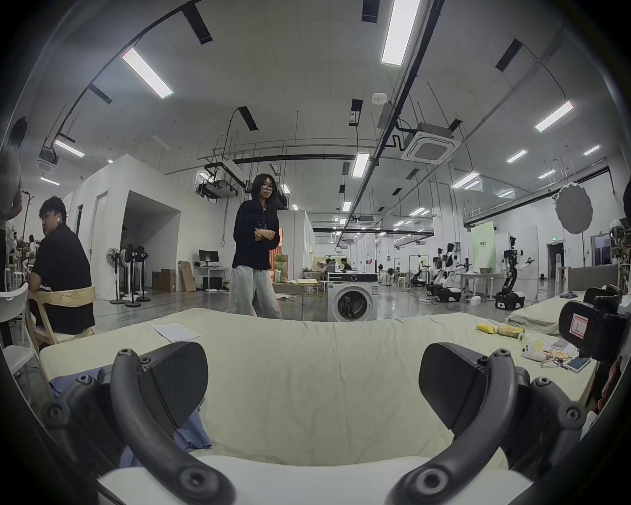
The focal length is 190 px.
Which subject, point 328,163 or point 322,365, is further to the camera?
point 328,163

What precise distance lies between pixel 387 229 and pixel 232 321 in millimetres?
8360

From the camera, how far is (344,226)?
8712 mm

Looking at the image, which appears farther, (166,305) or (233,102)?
(233,102)

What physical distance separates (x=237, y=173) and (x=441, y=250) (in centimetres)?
655.5

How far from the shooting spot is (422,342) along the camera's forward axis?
0.727 meters

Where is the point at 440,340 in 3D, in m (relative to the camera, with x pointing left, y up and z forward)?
(-0.579, -0.408, 0.707)

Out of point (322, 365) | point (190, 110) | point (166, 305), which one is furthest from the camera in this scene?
point (190, 110)

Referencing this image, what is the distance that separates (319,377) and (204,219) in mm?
6662

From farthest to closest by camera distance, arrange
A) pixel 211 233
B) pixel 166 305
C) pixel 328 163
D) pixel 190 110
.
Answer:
pixel 328 163
pixel 211 233
pixel 190 110
pixel 166 305

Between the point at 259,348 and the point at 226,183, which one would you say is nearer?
the point at 259,348

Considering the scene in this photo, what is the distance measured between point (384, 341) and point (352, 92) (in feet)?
17.986

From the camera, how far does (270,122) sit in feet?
16.604

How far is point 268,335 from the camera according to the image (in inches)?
33.86

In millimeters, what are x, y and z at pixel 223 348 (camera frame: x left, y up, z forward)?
(356, -377, 634)

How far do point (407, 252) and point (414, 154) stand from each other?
224.88 inches

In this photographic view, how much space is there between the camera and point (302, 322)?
1.131 meters

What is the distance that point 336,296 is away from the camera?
7.088 ft

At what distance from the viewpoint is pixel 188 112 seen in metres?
3.935

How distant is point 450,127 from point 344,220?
6088 millimetres

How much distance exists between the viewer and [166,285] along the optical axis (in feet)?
13.770

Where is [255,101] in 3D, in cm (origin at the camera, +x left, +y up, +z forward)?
(166.0, 418.2, 405.8)

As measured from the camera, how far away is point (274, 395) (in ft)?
1.327
